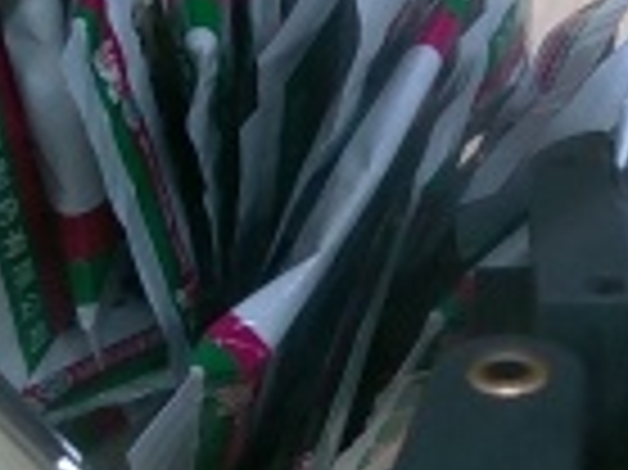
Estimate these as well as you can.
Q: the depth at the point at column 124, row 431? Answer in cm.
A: The point at column 124, row 431 sits about 16.1 cm away.
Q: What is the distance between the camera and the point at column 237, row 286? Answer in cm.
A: That's 13.7 cm.
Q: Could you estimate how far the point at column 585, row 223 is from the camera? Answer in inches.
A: Looks like 3.5 in.
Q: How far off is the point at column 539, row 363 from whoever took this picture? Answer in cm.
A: The depth is 7.2 cm.
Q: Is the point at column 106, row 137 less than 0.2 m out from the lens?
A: Yes.
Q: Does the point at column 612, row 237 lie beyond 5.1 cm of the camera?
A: Yes.
